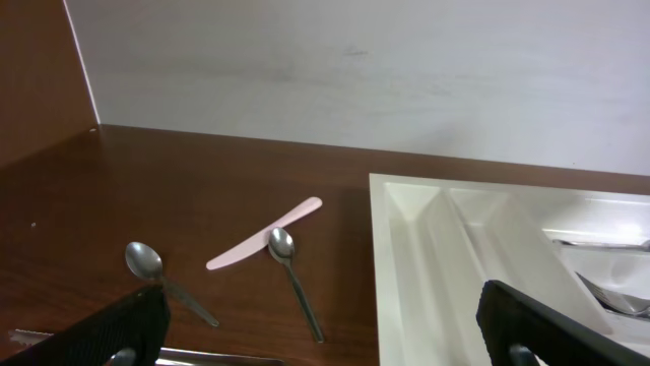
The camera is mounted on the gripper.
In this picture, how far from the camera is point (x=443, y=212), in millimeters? 396
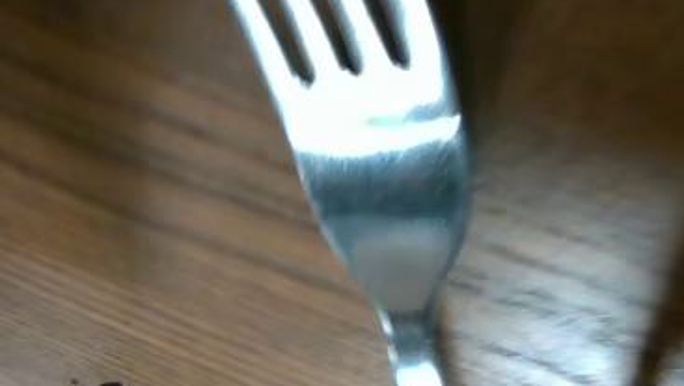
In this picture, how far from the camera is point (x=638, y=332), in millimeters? 93
